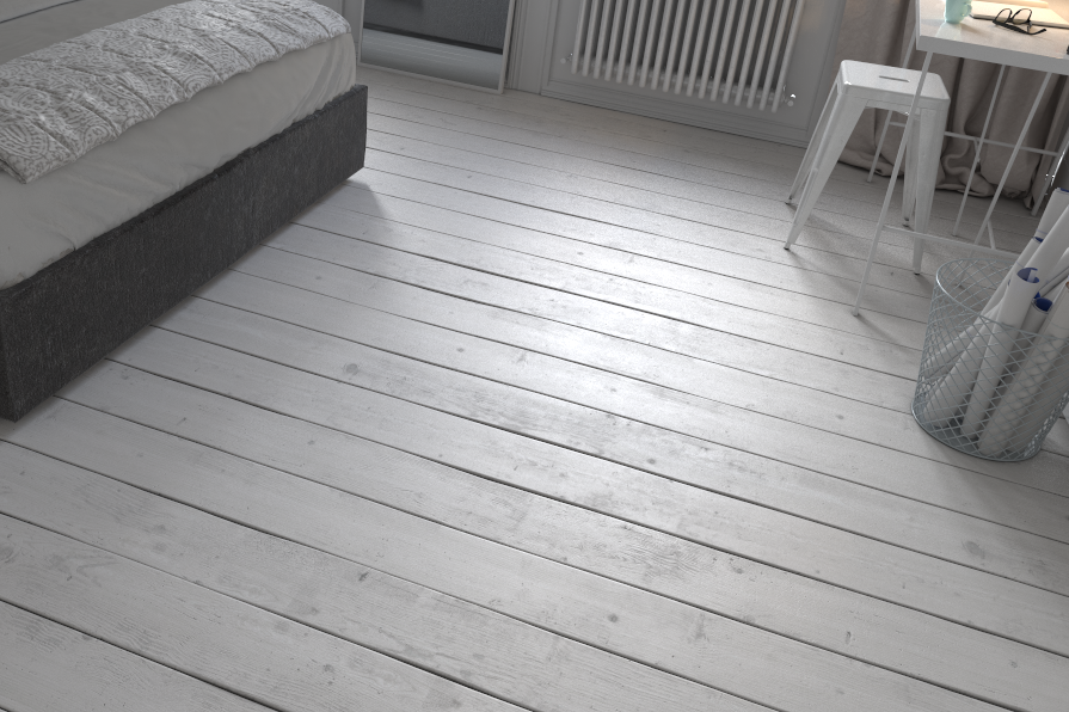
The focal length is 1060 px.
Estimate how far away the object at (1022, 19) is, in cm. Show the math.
Edges: (993, 20), (1045, 27)
Actual size ≈ 13.9 cm
Size in pixels = √((1045 - 993)² + (27 - 20)²) = 52 px
Depth = focal length · actual size / size in pixels = 1060 · 13.9 / 52 = 283.3 cm
